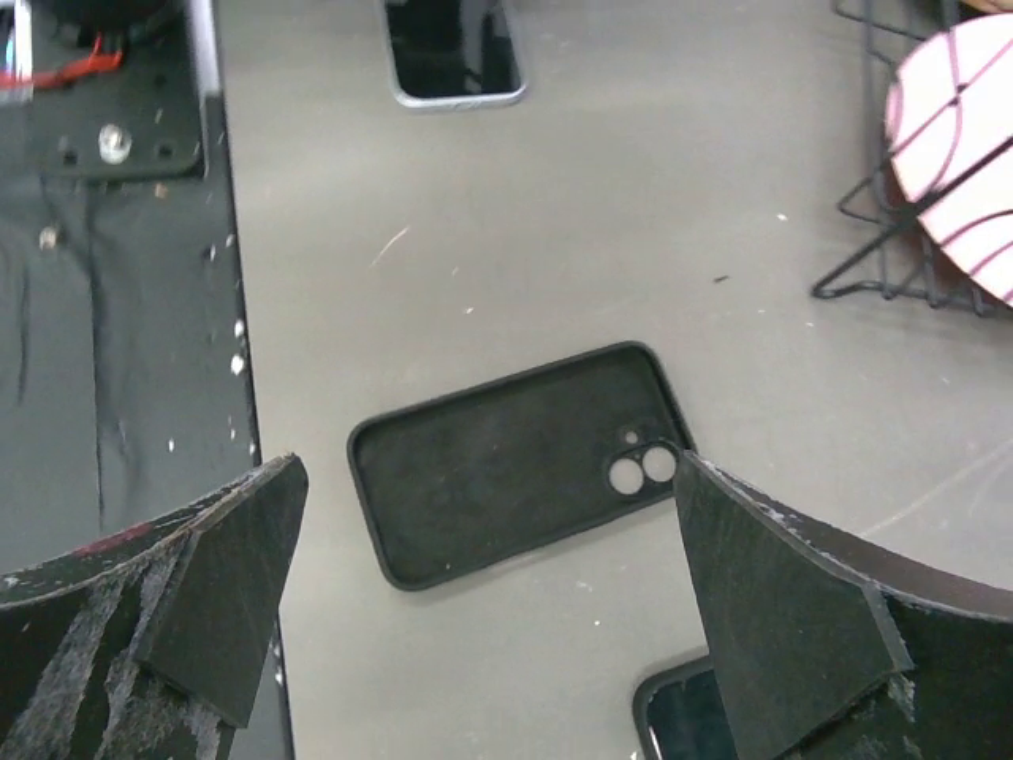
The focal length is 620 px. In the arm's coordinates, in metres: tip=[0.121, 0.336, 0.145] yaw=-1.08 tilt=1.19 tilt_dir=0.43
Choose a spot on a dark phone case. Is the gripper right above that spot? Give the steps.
Dark phone case: at (486, 474)
Where the gripper would land: (449, 520)
Error right in the picture ≈ 0.016 m
Error up in the picture ≈ 0.021 m
Picture right, in the arm's axes = (cos(yaw), sin(yaw)) = (cos(-1.08), sin(-1.08)) = (0.471, -0.882)
Picture up, in the arm's axes = (-sin(yaw), cos(yaw)) = (0.882, 0.471)
Move = error right * picture right + error up * picture up = 0.016 * (0.471, -0.882) + 0.021 * (0.882, 0.471) = (0.026, -0.004) m
New position = tip + move = (0.121, 0.336) + (0.026, -0.004) = (0.147, 0.332) m
Length of the move = sqrt(0.026^2 + (-0.004)^2) = 0.026 m
Lined up (within 0.02 m)? 0.026 >= 0.02, so no
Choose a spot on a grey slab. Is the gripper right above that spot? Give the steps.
Grey slab: at (676, 151)
Where the gripper would land: (449, 520)
Error right in the picture ≈ 0.119 m
Error up in the picture ≈ 0.201 m
Picture right, in the arm's axes = (cos(yaw), sin(yaw)) = (cos(-1.08), sin(-1.08)) = (0.471, -0.882)
Picture up, in the arm's axes = (-sin(yaw), cos(yaw)) = (0.882, 0.471)
Move = error right * picture right + error up * picture up = 0.119 * (0.471, -0.882) + 0.201 * (0.882, 0.471) = (0.233, -0.010) m
New position = tip + move = (0.121, 0.336) + (0.233, -0.010) = (0.354, 0.326) m
Length of the move = sqrt(0.233^2 + (-0.010)^2) = 0.233 m
Lined up (within 0.02 m)? 0.233 >= 0.02, so no
